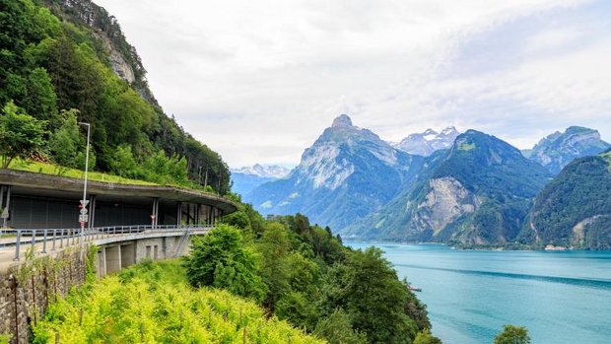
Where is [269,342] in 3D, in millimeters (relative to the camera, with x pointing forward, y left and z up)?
(26578, 2021, -9578)

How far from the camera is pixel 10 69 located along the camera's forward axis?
223 feet

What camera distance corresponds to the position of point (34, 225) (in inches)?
2200

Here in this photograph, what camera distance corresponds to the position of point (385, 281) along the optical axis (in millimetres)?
52750

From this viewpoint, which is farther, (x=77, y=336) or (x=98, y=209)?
(x=98, y=209)

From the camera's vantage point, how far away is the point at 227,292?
126 feet

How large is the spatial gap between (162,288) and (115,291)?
5.77 m

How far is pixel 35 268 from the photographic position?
18.3 meters

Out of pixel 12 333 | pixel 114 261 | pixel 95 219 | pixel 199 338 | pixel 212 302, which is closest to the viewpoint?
pixel 12 333

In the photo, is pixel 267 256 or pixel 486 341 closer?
pixel 267 256

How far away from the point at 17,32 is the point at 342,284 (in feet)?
204

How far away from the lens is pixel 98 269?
37562 mm

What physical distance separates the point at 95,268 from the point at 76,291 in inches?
378

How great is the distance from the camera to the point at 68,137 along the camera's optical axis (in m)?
66.9

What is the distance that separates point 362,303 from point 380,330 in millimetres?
3557

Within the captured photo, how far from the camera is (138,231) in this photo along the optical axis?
5097 cm

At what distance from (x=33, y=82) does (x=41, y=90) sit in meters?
1.69

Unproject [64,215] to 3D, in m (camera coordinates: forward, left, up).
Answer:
(60.97, 31.05, -5.59)

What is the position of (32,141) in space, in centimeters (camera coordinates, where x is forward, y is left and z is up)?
(4978, 2878, 321)

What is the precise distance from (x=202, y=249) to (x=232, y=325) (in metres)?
17.2

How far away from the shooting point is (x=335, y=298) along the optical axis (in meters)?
55.7

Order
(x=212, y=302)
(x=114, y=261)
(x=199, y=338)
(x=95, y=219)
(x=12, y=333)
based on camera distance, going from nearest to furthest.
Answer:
(x=12, y=333) < (x=199, y=338) < (x=212, y=302) < (x=114, y=261) < (x=95, y=219)
